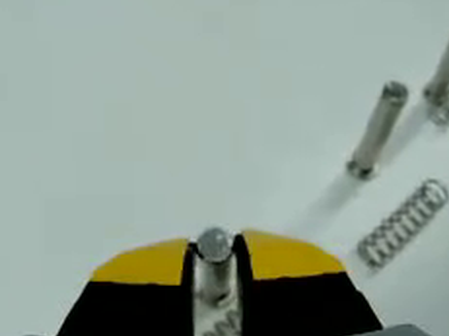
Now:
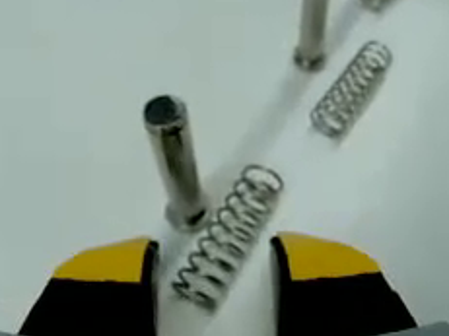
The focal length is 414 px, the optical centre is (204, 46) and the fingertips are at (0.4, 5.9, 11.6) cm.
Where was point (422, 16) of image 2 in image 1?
out of view
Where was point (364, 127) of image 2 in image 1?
[404, 259]
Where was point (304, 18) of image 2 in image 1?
[368, 135]
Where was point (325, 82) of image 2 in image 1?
[376, 203]
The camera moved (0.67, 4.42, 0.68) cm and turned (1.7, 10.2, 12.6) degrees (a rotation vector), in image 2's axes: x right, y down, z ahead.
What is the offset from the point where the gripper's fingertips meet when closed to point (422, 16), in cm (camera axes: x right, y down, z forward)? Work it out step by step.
In image 1: out of view, so can't triangulate
Estimated depth ~ 21.5 cm
Right of the camera ~ 12.6 cm
Down from the camera ~ -1.8 cm
From the fingertips = (right, down, depth) - fingertips = (12.6, -1.8, 21.5) - (0.4, 5.9, 11.6) = (12.2, -7.7, 9.9) cm
Between the fingers? no
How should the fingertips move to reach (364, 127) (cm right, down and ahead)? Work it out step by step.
In image 1: (404, 259)
Lens distortion: too large to triangulate
Estimated depth ~ 16.3 cm
Right of the camera ~ 6.7 cm
Down from the camera ~ 3.4 cm
From the fingertips = (right, down, depth) - fingertips = (6.7, 3.4, 16.3) - (0.4, 5.9, 11.6) = (6.3, -2.5, 4.7) cm
Between the fingers? no
